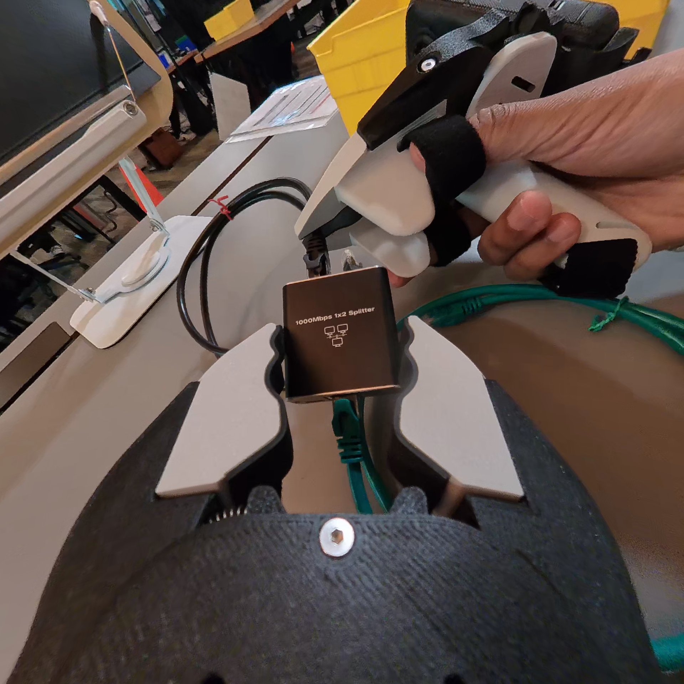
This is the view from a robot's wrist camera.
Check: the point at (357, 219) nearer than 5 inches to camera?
no

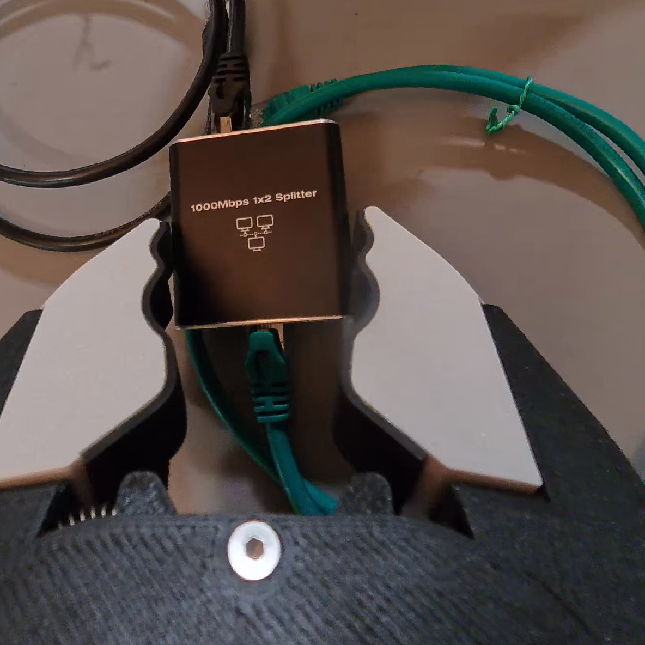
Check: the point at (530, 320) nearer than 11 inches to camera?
yes

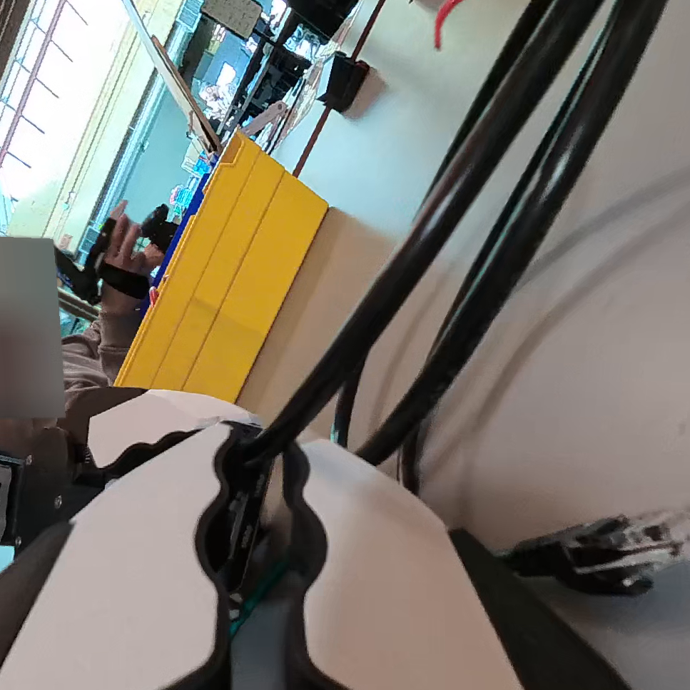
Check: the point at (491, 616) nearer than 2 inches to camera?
no

